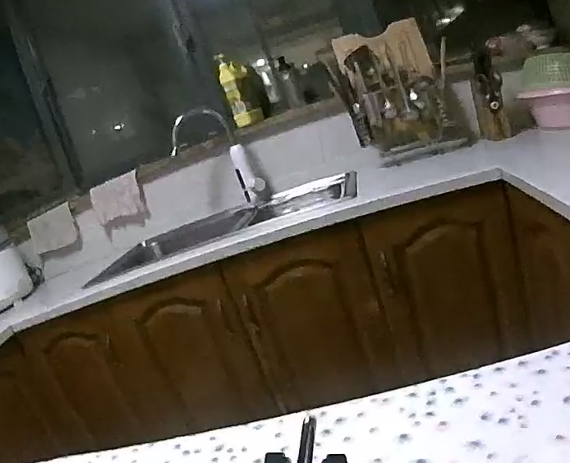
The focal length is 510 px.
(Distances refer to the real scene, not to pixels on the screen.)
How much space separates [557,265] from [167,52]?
157.0 centimetres

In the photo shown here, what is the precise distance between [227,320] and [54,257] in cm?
100.9

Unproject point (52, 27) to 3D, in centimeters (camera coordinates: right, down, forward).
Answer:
(-96.8, -91.8, 188.6)

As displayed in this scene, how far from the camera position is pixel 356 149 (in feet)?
5.42

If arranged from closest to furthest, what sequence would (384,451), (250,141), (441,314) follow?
1. (384,451)
2. (441,314)
3. (250,141)

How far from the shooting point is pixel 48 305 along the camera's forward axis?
1.39 m

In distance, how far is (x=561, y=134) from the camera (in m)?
1.25

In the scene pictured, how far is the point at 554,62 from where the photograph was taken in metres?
1.32

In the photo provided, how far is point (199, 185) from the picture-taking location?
177.1 cm

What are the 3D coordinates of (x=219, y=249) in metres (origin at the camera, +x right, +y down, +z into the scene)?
(-0.158, 0.041, 1.224)

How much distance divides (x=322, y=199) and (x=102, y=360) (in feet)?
2.53

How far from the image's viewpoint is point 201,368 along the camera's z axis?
4.356 ft

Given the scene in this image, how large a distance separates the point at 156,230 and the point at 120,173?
1.105 feet

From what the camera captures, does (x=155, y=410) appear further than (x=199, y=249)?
Yes

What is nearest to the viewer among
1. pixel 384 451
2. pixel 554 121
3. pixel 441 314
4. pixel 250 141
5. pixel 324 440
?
pixel 384 451

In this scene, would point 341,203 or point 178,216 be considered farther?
point 178,216

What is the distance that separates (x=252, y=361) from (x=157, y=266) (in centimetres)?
35.5

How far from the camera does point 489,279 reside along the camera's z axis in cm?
116.5

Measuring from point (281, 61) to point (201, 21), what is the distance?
400mm

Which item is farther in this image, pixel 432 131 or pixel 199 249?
pixel 432 131

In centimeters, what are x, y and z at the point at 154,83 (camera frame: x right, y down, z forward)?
(-49.9, -59.4, 188.2)

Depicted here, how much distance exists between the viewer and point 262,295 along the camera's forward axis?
1251 millimetres

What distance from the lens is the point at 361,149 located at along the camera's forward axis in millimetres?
1648
